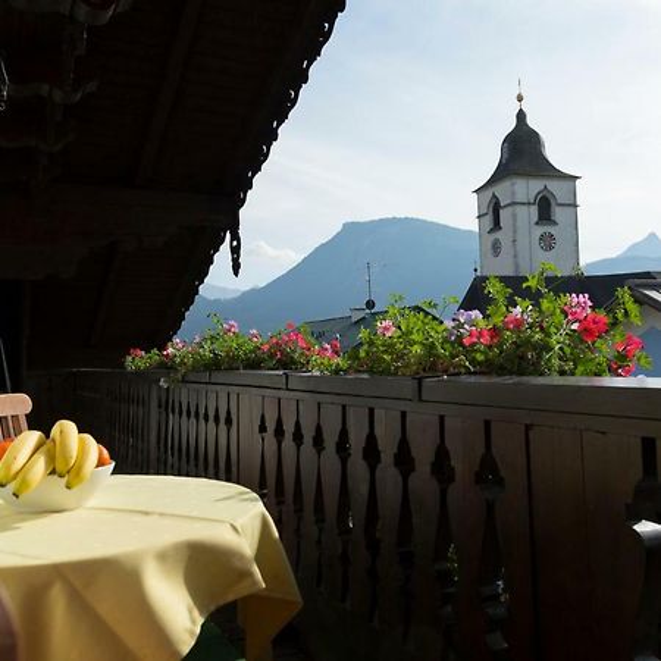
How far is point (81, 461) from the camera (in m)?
1.937
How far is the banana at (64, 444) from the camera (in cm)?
195.0
